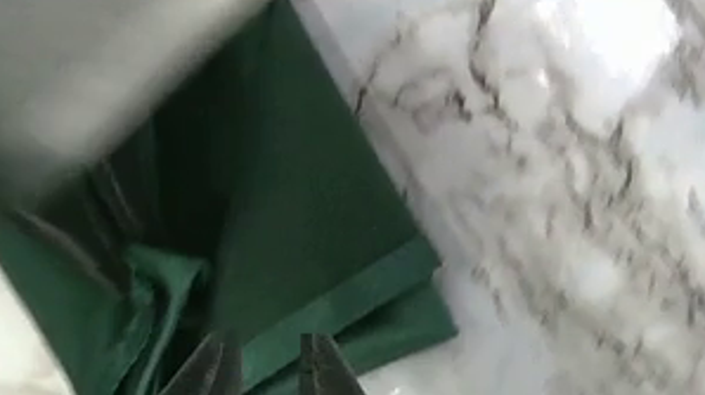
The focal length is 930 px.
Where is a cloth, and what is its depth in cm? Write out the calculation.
Pixel: (249, 218)
Endpoints: (53, 347), (376, 160)
Size in the image = sqrt((376 - 53)^2 + (347 - 160)^2) = 373 px
Real size ≈ 9.0 cm
Depth = focal length * real size / size in the image = 930 * 9.0 / 373 = 22.4 cm
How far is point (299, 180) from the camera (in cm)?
20.3
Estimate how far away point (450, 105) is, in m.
0.205
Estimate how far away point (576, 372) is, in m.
0.199
